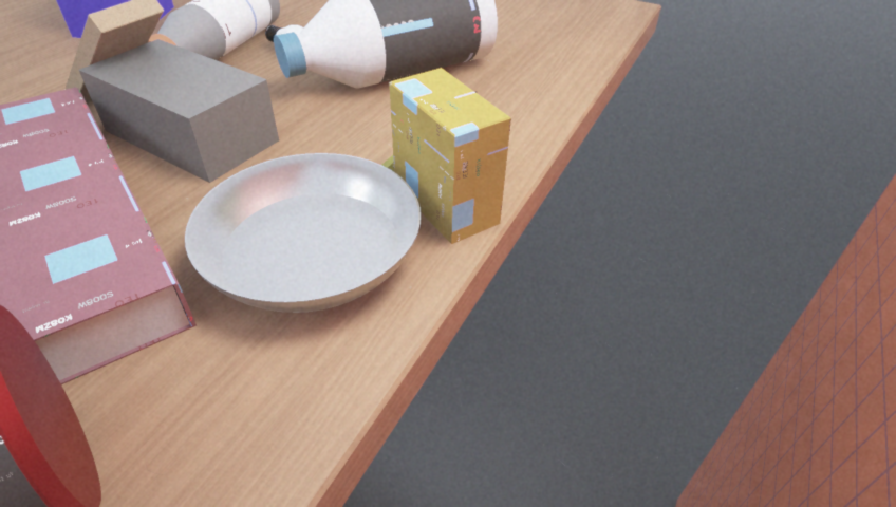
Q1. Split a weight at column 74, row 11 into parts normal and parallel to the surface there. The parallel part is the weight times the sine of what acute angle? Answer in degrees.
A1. 90

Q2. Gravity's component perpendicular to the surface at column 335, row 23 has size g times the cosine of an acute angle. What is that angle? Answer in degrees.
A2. 45

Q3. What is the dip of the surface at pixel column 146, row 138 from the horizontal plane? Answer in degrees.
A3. 90

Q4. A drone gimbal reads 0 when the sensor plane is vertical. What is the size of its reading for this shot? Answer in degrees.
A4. 43

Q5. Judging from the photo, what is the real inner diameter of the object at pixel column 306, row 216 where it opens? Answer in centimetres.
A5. 11.6

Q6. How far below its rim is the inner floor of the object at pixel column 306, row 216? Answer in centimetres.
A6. 2.0

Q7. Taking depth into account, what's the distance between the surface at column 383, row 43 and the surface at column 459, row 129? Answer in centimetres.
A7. 17.3

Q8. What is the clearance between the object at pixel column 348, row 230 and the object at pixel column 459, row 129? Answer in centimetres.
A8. 0.9

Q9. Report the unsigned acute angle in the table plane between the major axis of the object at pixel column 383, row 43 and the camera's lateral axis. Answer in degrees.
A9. 31

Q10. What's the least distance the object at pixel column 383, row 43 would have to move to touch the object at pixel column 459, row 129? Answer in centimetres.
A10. 10.3

